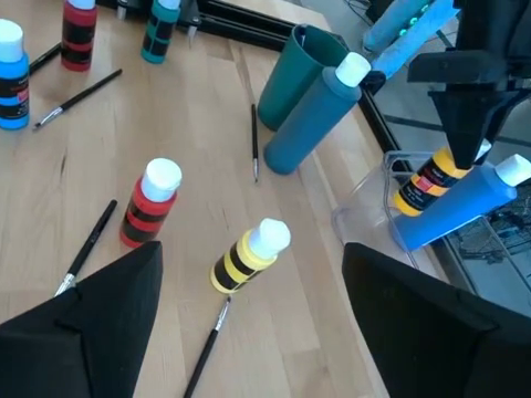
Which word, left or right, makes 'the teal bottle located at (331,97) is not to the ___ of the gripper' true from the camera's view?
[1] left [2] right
1
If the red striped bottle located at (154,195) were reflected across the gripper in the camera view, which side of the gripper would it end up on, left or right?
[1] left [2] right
2
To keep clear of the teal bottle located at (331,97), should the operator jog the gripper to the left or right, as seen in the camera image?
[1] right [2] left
2
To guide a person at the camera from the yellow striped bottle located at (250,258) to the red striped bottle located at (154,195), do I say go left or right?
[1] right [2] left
2
